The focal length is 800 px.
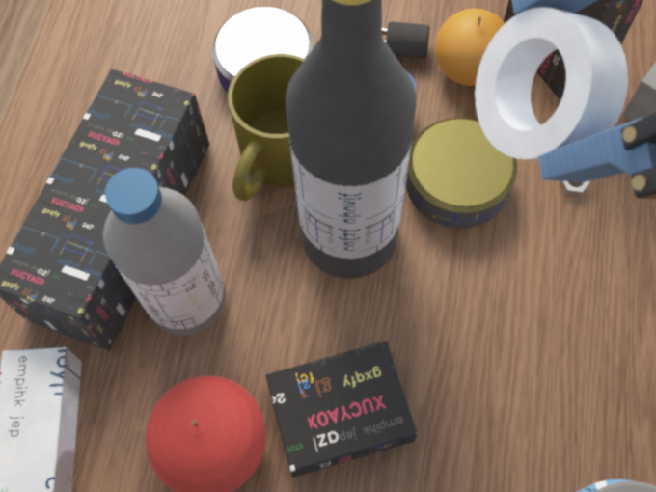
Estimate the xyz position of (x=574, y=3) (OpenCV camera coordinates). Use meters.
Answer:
(0.086, -0.085, 0.279)

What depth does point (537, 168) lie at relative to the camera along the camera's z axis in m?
0.655

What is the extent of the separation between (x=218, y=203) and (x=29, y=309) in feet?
0.551

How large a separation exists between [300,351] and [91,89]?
11.85 inches

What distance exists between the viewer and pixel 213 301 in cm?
58.0

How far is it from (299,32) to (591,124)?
1.455ft

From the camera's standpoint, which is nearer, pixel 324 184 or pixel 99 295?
pixel 324 184

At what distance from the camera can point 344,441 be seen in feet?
1.773

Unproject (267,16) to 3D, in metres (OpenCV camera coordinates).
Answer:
(-0.051, -0.195, 0.680)

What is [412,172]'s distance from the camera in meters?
0.617

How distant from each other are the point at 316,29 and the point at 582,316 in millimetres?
338

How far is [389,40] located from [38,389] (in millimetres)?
393

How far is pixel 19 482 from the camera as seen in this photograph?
0.524 m

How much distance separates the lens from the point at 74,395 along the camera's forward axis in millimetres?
575

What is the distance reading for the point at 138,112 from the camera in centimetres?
59.5

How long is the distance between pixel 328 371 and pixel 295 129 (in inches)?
7.34

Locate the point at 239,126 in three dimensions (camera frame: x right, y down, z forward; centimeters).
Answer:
(-6.5, -8.8, 59.3)

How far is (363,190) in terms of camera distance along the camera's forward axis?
0.488 meters

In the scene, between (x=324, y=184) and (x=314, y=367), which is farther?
(x=314, y=367)

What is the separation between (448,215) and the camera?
2.012ft
